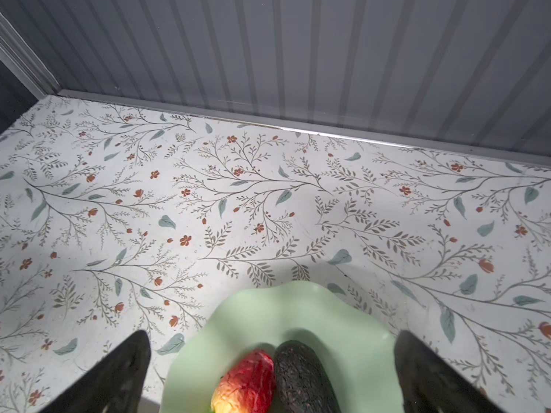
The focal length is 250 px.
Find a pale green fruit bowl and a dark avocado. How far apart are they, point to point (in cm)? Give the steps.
Pale green fruit bowl: pixel (260, 318), depth ≈ 26.0 cm
Dark avocado: pixel (304, 388), depth ≈ 21.5 cm
Gap across the image ≈ 5.6 cm
Depth gap = 26.0 - 21.5 = 4.5 cm
Straight-line distance = √(gap across the image² + depth gap²) = √(5.6² + 4.5²) = 7.2 cm
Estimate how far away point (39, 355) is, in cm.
29.5
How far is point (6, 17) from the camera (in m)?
0.506
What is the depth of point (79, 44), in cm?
50.6
